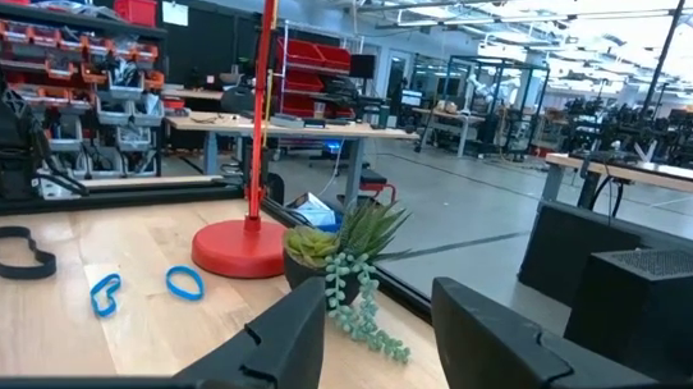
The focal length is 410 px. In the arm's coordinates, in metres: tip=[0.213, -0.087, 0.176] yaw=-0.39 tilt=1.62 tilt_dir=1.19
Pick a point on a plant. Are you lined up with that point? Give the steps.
Plant: pixel (311, 245)
Where the gripper would land if it went straight down: below the picture
Gap right in the picture ≈ -0.028 m
Gap up in the picture ≈ 0.315 m
Picture right, in the arm's axes = (cos(yaw), sin(yaw)) = (cos(-0.39), sin(-0.39)) = (0.925, -0.380)
Picture up, in the arm's axes = (-sin(yaw), cos(yaw)) = (0.380, 0.925)
Move = gap right · picture right + gap up · picture up = -0.028 · (0.925, -0.380) + 0.315 · (0.380, 0.925) = (0.094, 0.302) m
Target = tip + move = (0.213, -0.087) + (0.094, 0.302) = (0.307, 0.215) m
Distance to move = √(0.094² + 0.302²) = 0.316 m
Lined up (within 0.02 m)? 0.316 ≥ 0.02, so no
